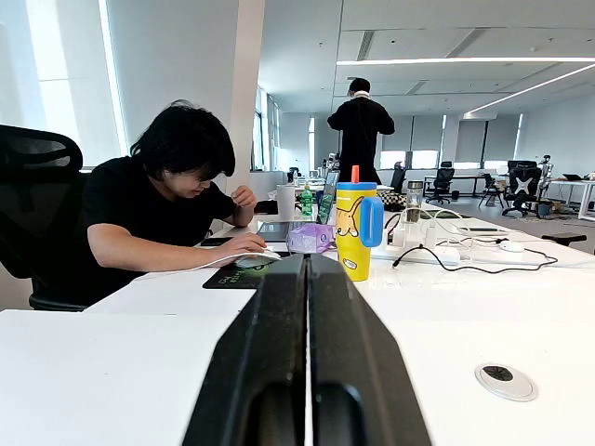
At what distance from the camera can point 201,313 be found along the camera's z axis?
0.479 meters

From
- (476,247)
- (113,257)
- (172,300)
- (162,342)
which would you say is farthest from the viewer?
(476,247)

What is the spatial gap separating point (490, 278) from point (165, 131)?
868 mm

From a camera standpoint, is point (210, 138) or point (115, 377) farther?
point (210, 138)

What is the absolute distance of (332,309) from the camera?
6.4 cm

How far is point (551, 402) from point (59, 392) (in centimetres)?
51.6

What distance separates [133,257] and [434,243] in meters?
0.761

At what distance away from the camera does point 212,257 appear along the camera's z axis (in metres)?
0.703

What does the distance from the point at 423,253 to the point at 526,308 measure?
0.881 ft

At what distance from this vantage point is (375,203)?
538 millimetres

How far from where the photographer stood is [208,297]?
538 mm

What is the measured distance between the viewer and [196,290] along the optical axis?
574mm

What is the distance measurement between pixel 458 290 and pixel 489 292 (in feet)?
0.182

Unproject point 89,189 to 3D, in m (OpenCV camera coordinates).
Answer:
(-0.568, -0.144, 0.751)

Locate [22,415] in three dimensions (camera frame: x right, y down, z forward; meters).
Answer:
(-0.274, 0.169, 0.267)

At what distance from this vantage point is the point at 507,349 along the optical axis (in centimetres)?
36.9

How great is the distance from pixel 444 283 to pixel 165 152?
2.476 ft

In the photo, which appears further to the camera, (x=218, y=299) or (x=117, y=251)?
(x=117, y=251)

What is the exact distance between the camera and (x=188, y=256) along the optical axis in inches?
27.25

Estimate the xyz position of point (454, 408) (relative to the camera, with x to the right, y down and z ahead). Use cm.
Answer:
(15.0, 16.4, 28.1)

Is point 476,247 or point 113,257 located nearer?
point 113,257

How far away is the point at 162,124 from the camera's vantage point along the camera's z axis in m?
0.749

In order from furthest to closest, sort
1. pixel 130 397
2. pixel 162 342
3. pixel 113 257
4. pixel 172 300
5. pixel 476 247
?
pixel 476 247
pixel 113 257
pixel 172 300
pixel 162 342
pixel 130 397
